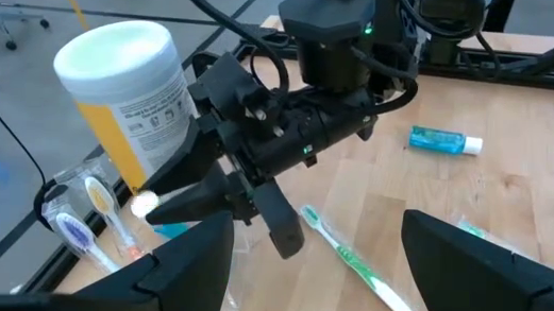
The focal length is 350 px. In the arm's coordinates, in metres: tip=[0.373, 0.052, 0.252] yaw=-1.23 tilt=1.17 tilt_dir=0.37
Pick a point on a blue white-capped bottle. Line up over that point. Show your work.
Blue white-capped bottle: at (450, 142)
Where the gripper would land: below the picture
Gap right in the picture ≈ 0.193 m
Gap up in the picture ≈ 0.281 m
Picture right, in the arm's axes = (cos(yaw), sin(yaw)) = (cos(-1.23), sin(-1.23)) = (0.334, -0.942)
Picture up, in the arm's axes = (-sin(yaw), cos(yaw)) = (0.942, 0.334)
Move = gap right * picture right + gap up * picture up = 0.193 * (0.334, -0.942) + 0.281 * (0.942, 0.334) = (0.329, -0.088) m
Target = tip + move = (0.373, 0.052) + (0.329, -0.088) = (0.702, -0.036) m
Length of the move = sqrt(0.329^2 + (-0.088)^2) = 0.341 m
Lined up before the move (within 0.02 m)? 0.341 >= 0.02, so no
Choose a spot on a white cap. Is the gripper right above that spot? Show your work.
White cap: at (474, 142)
Where the gripper would land: below the picture
Gap right in the picture ≈ 0.224 m
Gap up in the picture ≈ 0.277 m
Picture right, in the arm's axes = (cos(yaw), sin(yaw)) = (cos(-1.23), sin(-1.23)) = (0.334, -0.942)
Picture up, in the arm's axes = (-sin(yaw), cos(yaw)) = (0.942, 0.334)
Move = gap right * picture right + gap up * picture up = 0.224 * (0.334, -0.942) + 0.277 * (0.942, 0.334) = (0.336, -0.118) m
Target = tip + move = (0.373, 0.052) + (0.336, -0.118) = (0.709, -0.066) m
Length of the move = sqrt(0.336^2 + (-0.118)^2) = 0.356 m
Lined up (within 0.02 m)? 0.356 >= 0.02, so no
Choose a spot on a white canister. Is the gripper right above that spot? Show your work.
White canister: at (117, 64)
Where the gripper would land: below the picture
Gap right in the picture ≈ -0.154 m
Gap up in the picture ≈ 0.199 m
Picture right, in the arm's axes = (cos(yaw), sin(yaw)) = (cos(-1.23), sin(-1.23)) = (0.334, -0.942)
Picture up, in the arm's axes = (-sin(yaw), cos(yaw)) = (0.942, 0.334)
Move = gap right * picture right + gap up * picture up = -0.154 * (0.334, -0.942) + 0.199 * (0.942, 0.334) = (0.136, 0.212) m
Target = tip + move = (0.373, 0.052) + (0.136, 0.212) = (0.509, 0.264) m
Length of the move = sqrt(0.136^2 + 0.212^2) = 0.252 m
Lined up (within 0.02 m)? 0.252 >= 0.02, so no
